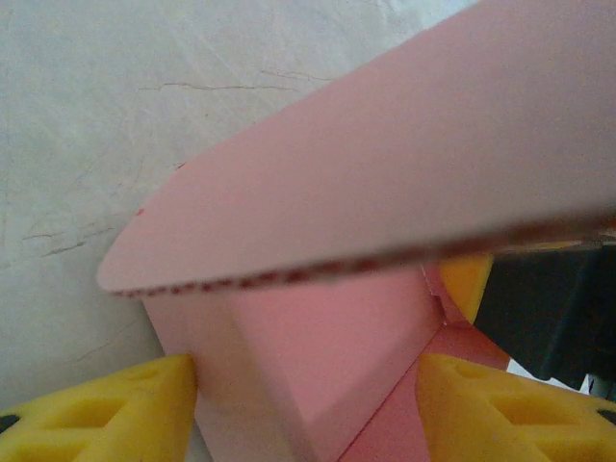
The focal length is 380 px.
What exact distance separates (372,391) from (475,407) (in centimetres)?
10.2

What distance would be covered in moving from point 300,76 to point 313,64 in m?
0.01

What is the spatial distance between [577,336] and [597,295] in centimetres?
1.8

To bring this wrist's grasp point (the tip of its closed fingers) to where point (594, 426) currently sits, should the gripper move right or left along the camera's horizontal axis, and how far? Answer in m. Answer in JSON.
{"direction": "right", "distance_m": 0.045}

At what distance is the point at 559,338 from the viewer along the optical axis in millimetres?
151

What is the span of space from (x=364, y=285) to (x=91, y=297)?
11.0 centimetres

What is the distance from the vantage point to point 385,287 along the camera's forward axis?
18.2 centimetres

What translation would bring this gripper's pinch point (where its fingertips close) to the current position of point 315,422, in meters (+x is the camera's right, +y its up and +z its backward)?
(0.004, -0.034, -0.044)

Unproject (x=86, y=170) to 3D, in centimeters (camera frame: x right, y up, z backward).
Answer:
(-5.9, 1.7, -10.2)

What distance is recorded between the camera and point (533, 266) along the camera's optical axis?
15.4 centimetres

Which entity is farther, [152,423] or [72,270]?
[72,270]

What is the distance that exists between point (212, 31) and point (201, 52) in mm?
12

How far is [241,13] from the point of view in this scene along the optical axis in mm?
153

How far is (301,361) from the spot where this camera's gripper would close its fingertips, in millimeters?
45

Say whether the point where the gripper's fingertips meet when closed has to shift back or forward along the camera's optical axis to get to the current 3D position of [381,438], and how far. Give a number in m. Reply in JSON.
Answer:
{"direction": "forward", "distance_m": 0.051}

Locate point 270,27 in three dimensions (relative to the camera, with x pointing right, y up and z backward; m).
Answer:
(-0.014, 0.089, -0.164)

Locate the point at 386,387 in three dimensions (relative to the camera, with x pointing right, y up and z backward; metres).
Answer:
(0.037, -0.069, -0.167)

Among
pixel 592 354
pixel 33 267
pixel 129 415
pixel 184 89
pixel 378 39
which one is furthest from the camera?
pixel 378 39

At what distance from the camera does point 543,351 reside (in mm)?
154

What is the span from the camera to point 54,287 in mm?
92

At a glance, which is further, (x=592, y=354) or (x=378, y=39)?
(x=378, y=39)

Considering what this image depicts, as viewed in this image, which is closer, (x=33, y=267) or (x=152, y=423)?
(x=152, y=423)

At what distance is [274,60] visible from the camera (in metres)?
0.16

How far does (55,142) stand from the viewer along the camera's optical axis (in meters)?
0.10

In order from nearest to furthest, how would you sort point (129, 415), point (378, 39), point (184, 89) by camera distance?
point (129, 415) < point (184, 89) < point (378, 39)

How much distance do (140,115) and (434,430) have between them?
0.12m

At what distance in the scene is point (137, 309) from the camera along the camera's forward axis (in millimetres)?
105
